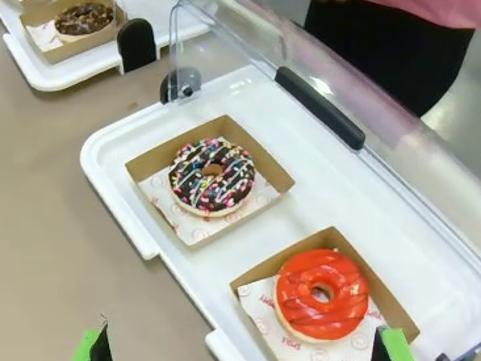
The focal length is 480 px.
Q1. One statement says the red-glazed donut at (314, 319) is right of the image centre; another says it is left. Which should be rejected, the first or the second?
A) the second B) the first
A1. A) the second

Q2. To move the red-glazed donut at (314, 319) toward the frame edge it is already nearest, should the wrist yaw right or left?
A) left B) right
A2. A) left

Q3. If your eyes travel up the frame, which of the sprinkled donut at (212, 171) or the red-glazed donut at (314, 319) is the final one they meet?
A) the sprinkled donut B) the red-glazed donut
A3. A) the sprinkled donut

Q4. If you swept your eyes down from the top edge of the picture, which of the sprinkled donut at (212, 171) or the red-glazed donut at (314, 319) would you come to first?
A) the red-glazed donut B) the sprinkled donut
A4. B) the sprinkled donut

